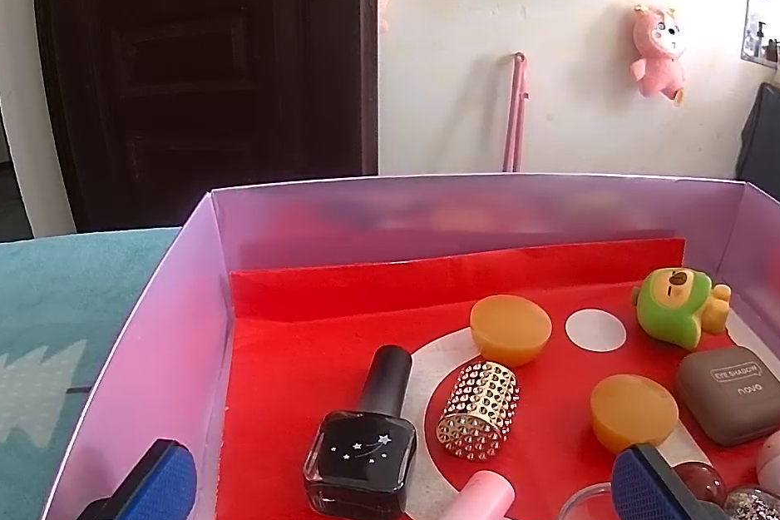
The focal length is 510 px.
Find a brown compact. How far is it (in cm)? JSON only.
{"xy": [731, 393], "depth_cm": 18.1}
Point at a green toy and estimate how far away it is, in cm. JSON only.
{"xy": [678, 306], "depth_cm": 21.5}
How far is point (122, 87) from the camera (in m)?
0.899
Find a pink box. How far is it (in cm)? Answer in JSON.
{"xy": [130, 344], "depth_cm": 13.9}
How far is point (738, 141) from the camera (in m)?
1.229
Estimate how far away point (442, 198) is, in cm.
24.4
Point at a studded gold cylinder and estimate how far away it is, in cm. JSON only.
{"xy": [479, 412], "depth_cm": 17.5}
